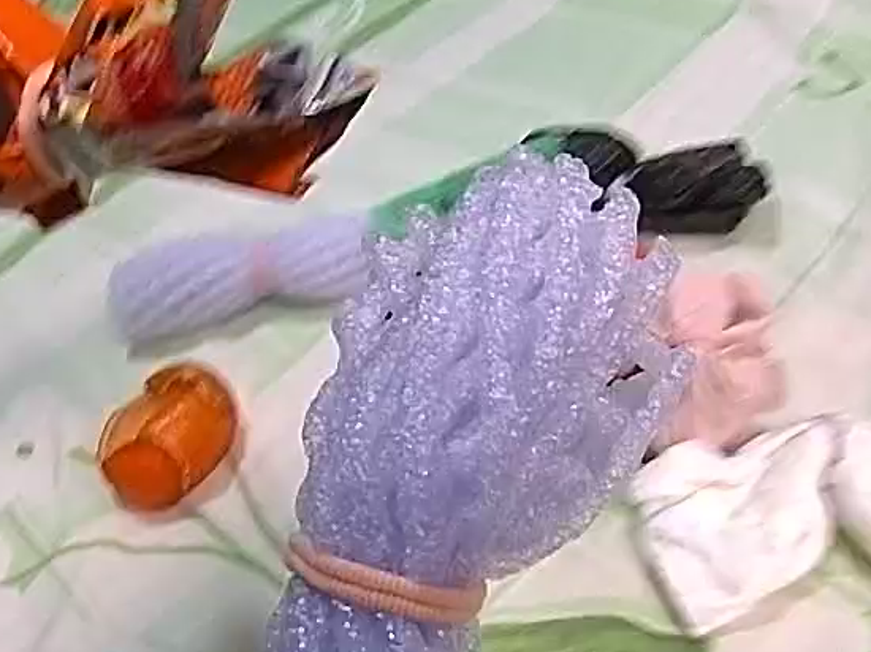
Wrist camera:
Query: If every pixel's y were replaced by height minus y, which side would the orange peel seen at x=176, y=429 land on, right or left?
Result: left
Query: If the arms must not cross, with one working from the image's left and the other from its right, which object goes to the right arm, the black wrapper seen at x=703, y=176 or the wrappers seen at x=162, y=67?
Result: the black wrapper
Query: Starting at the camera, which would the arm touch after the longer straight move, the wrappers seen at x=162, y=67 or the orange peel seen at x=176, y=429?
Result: the orange peel
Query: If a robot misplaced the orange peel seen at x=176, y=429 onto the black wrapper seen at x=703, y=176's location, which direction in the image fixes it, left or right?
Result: left
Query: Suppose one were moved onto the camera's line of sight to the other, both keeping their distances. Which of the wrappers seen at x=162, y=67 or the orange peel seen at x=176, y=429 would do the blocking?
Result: the wrappers
